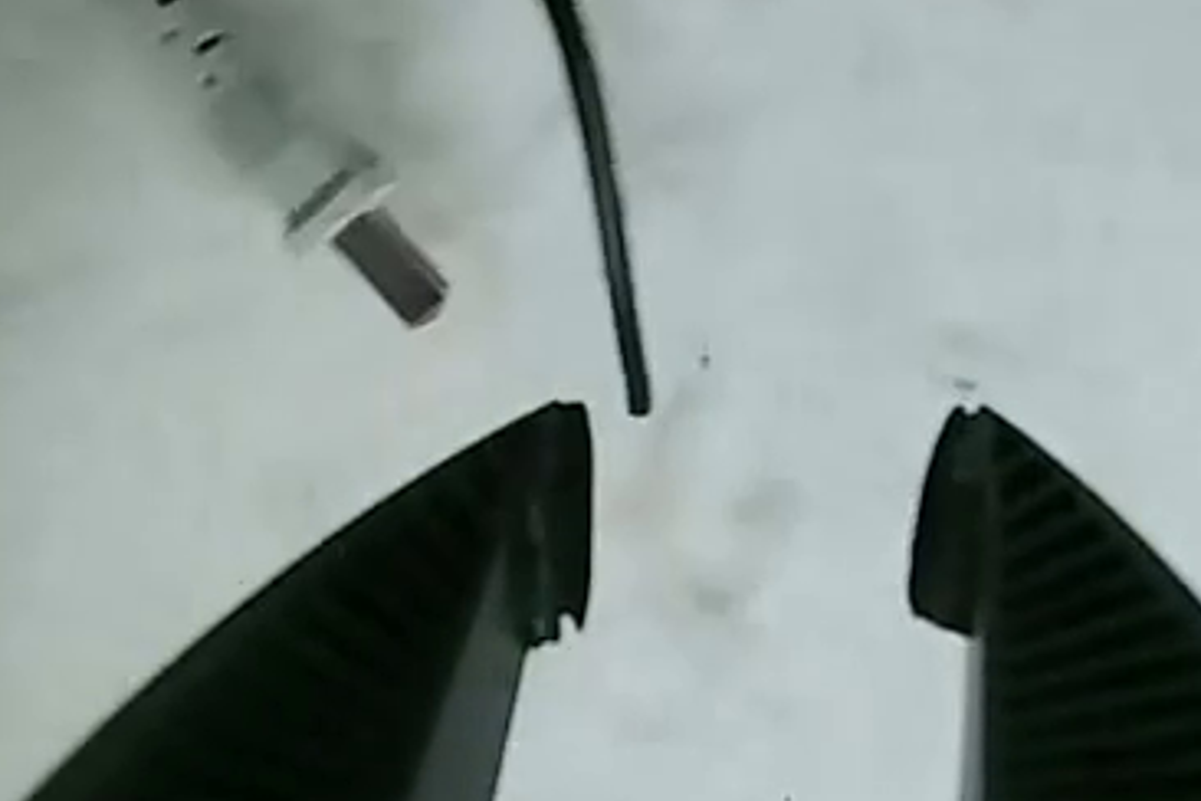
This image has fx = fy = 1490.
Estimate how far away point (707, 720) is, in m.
0.230
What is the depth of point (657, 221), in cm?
20.4
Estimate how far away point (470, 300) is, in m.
0.205
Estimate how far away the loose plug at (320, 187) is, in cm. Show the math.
Real size ≈ 5.3 cm
Opposite edges: (145, 13), (440, 307)
Size in pixels = √((440 − 145)² + (307 − 13)²) = 416 px
Depth = focal length × real size / size in pixels = 1490 × 5.3 / 416 = 19.0 cm
